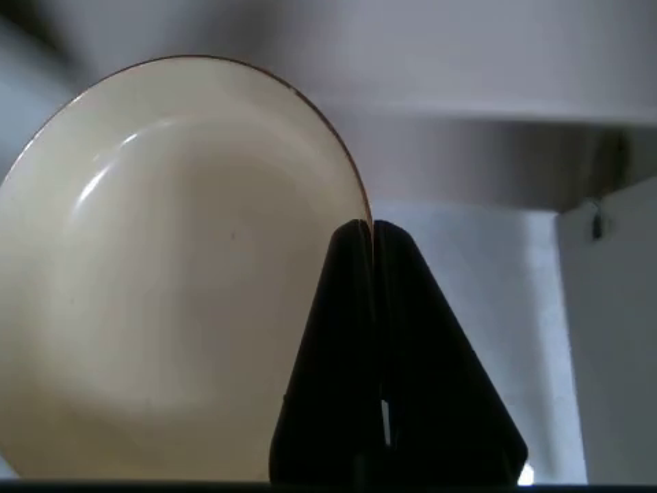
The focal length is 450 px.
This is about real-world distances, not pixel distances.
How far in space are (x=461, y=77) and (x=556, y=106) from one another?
0.07 m

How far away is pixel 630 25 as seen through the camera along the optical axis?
299mm

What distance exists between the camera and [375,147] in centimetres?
63.4

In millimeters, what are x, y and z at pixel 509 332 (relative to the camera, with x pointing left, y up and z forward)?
(-265, -125, 651)

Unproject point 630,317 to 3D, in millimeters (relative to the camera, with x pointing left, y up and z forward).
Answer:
(-275, -64, 402)

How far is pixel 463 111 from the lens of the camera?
315 millimetres

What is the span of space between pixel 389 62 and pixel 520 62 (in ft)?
0.30

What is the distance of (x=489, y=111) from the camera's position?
1.025 feet

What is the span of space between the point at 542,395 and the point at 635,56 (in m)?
0.49

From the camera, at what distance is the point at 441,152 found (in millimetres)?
593

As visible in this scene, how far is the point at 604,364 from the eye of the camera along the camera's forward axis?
0.46m

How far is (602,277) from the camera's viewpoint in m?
0.45

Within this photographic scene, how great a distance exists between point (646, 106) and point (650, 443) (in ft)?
0.95

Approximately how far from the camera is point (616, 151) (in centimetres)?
42.8

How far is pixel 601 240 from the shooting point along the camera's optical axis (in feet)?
1.46

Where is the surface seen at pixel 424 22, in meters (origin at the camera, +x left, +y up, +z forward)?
(-0.068, 0.159, 0.316)

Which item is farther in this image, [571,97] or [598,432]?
[598,432]

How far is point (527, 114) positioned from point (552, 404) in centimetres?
49.0

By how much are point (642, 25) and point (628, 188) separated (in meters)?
0.15

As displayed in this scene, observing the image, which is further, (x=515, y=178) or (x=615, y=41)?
(x=515, y=178)

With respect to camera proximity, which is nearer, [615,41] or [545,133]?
[615,41]
